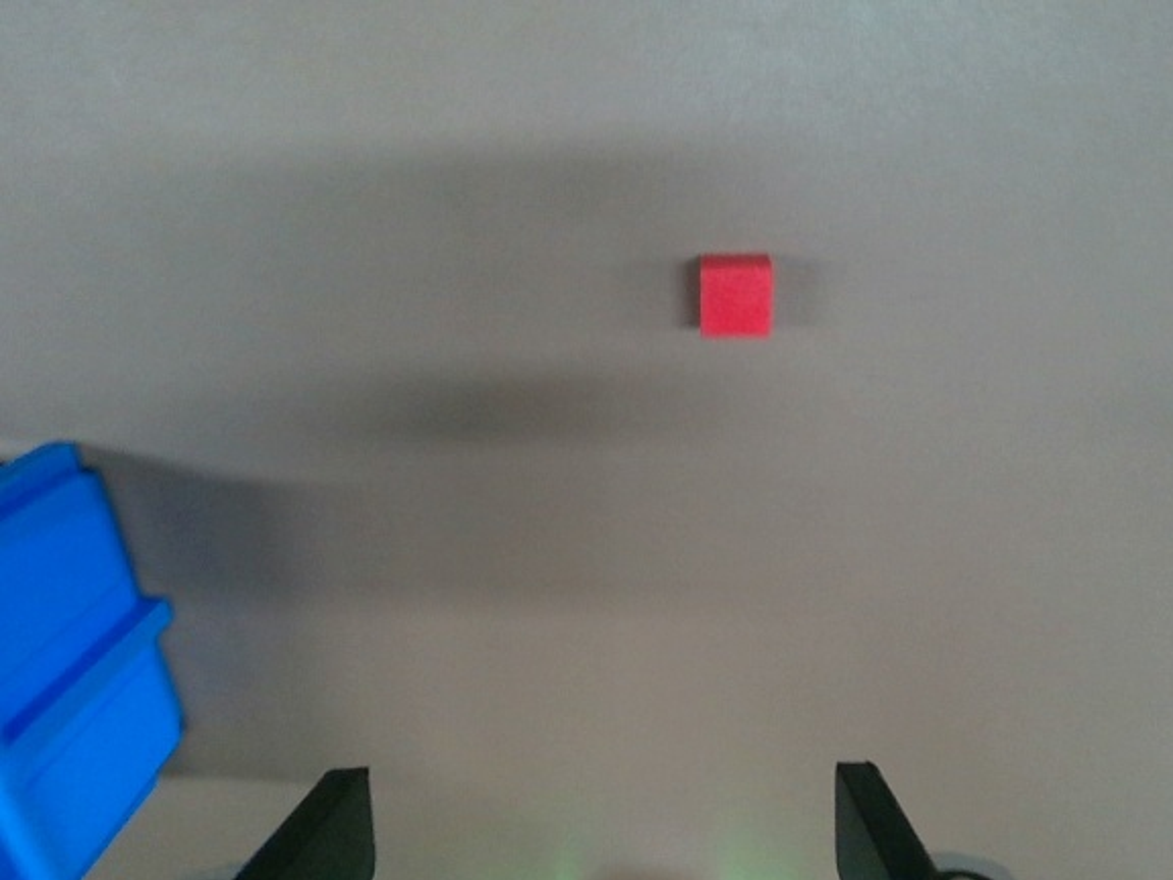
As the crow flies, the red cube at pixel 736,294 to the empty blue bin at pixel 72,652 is 451 millimetres.
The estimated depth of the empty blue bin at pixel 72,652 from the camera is 477 millimetres.
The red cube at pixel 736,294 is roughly 35 millimetres across.
